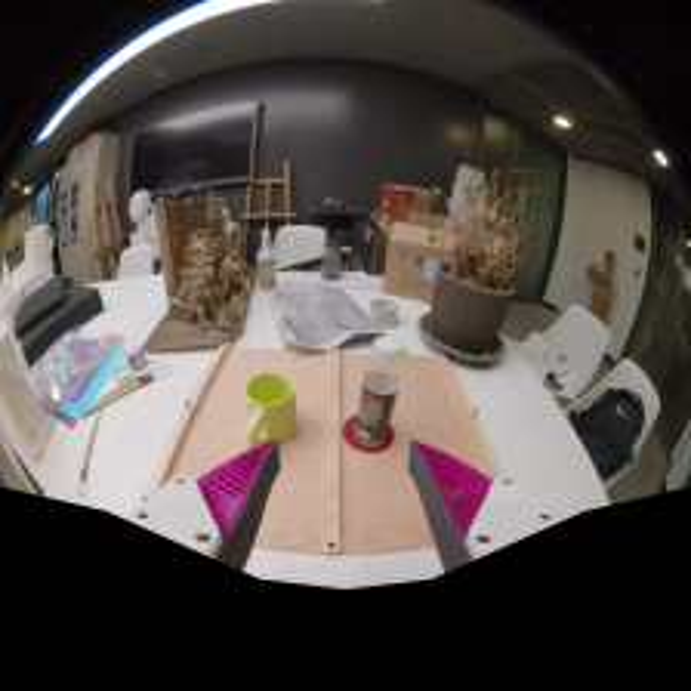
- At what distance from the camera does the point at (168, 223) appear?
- Roughly 55.2cm
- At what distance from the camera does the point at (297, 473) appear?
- Roughly 37.7cm
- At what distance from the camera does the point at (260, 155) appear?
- Roughly 193.7cm
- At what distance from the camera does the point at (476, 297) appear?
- Roughly 57.4cm
